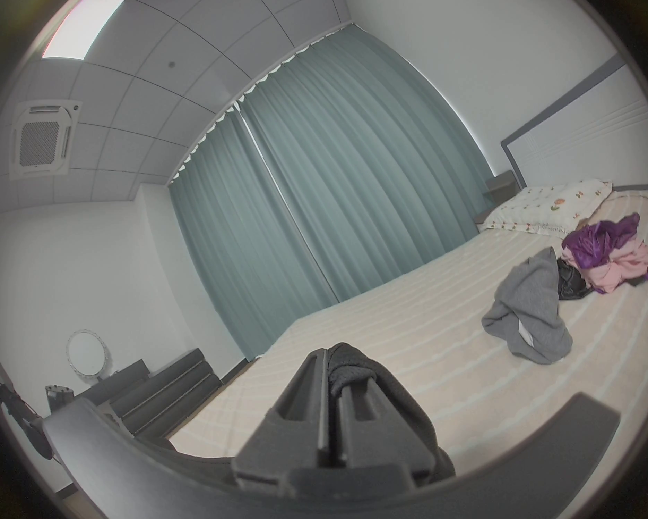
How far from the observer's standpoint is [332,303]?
160.3 centimetres

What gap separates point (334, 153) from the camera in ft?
4.529

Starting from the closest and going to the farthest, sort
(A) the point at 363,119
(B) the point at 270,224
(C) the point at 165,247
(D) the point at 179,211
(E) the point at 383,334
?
1. (E) the point at 383,334
2. (A) the point at 363,119
3. (B) the point at 270,224
4. (C) the point at 165,247
5. (D) the point at 179,211

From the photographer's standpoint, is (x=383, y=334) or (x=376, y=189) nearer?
(x=383, y=334)

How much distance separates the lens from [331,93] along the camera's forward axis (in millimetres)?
1284

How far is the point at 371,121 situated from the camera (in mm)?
1245

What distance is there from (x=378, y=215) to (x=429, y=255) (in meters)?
0.521

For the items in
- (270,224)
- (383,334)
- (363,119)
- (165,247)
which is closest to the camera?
(383,334)

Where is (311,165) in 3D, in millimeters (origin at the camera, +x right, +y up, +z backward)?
(-110, 816, -1455)

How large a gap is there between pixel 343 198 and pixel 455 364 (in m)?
1.347

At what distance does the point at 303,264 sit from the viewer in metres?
1.628

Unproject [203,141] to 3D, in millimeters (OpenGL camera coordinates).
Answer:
(-1576, 1536, -1810)

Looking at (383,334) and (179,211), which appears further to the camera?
(179,211)

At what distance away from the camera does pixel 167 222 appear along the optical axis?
1987 mm

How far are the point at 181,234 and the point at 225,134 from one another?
147.7cm

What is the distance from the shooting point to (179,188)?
2072 millimetres

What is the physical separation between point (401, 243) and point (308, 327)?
0.938 m

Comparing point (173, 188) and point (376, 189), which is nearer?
point (376, 189)

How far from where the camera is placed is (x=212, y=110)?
1536 millimetres

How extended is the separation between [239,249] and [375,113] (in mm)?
1859

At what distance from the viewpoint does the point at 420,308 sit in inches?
23.83

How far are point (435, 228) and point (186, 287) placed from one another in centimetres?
277.1

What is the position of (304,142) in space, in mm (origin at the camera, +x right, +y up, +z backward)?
(-177, 1044, -1437)
